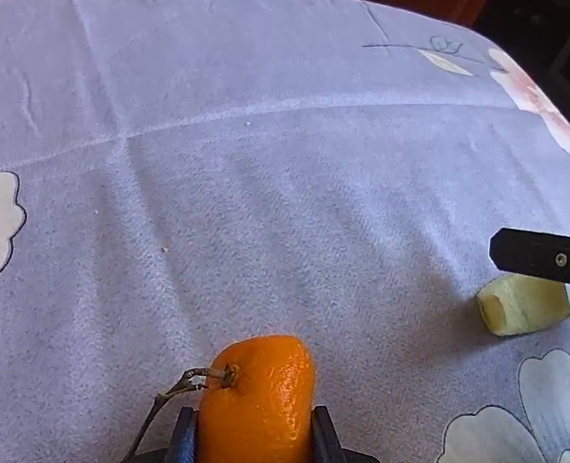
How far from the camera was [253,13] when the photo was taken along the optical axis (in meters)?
0.298

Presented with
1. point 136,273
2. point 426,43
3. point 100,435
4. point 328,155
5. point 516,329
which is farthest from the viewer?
point 426,43

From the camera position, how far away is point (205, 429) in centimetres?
9.8

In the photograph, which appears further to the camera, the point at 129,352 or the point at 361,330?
the point at 361,330

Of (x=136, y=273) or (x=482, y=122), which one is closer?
(x=136, y=273)

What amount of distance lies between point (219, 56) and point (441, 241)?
0.166m

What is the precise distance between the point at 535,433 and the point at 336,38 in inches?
11.10

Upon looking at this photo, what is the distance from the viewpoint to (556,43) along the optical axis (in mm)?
1587

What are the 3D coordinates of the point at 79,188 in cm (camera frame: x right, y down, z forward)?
(-8.4, -2.0, 16.6)

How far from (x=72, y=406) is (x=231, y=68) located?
7.86 inches

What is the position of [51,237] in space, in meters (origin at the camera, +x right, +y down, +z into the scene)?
(-0.089, -0.001, 0.150)

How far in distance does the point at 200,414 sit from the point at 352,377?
63mm

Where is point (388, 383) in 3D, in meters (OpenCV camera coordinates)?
(0.039, 0.054, 0.147)

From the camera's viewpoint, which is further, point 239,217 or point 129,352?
point 239,217

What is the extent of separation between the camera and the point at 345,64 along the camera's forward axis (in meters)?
0.278

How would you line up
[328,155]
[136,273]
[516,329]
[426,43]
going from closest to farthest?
[136,273] → [516,329] → [328,155] → [426,43]

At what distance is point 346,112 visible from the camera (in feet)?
0.788

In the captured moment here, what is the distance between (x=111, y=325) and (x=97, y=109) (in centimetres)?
11.9

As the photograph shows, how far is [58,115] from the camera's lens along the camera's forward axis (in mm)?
190

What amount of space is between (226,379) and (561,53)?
7.307 feet

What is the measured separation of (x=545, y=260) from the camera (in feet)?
0.497

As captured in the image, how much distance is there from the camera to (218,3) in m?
0.299

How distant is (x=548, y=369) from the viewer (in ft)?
0.560
